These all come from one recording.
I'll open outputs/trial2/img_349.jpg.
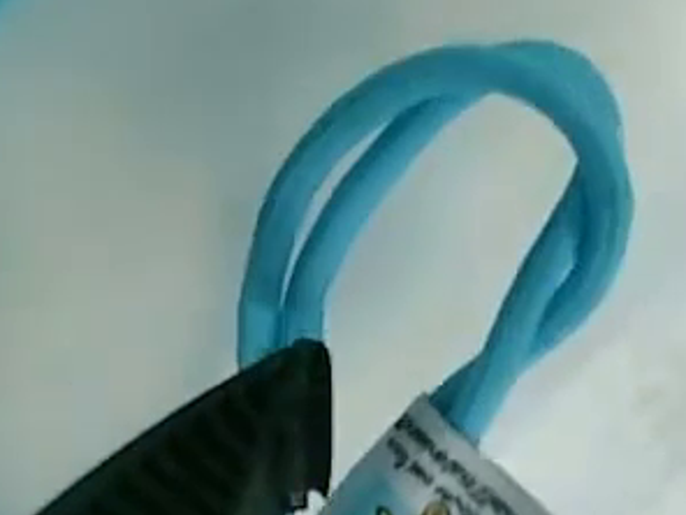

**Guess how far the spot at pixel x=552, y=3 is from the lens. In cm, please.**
17.5

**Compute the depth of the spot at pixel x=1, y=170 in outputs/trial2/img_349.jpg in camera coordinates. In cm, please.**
17.0

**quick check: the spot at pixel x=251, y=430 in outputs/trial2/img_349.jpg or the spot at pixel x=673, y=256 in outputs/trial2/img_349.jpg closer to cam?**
spot at pixel x=251, y=430 in outputs/trial2/img_349.jpg

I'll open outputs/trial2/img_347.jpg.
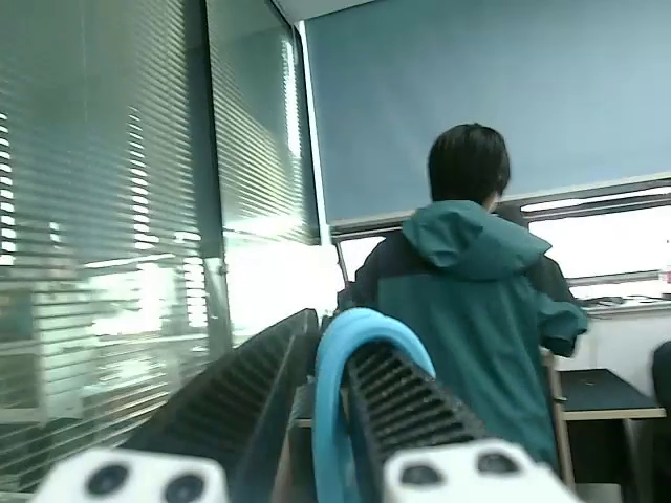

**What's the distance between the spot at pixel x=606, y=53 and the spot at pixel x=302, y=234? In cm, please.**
137.2

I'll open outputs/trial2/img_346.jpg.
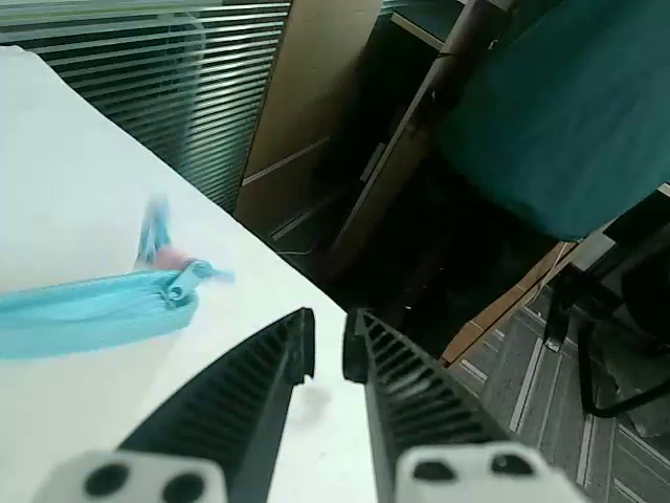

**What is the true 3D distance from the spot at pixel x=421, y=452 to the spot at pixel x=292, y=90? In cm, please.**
132.0

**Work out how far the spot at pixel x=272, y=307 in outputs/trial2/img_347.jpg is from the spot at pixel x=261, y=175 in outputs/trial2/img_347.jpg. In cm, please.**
45.9

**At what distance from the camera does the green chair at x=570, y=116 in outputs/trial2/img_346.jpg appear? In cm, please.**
85.3

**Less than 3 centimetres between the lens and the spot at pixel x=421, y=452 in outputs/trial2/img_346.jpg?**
nope

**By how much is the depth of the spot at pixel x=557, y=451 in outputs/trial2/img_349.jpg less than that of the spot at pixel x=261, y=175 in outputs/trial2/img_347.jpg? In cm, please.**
144.3

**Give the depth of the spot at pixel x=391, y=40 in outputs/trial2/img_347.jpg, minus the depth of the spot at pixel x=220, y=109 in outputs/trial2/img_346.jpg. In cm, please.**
93.4

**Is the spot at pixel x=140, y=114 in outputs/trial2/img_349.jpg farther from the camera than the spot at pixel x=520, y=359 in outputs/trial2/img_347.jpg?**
nope

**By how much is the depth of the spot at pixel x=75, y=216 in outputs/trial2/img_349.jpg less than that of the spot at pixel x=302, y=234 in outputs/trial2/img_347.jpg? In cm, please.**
175.5

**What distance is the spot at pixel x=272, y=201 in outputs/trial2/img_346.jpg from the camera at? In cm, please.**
167.4

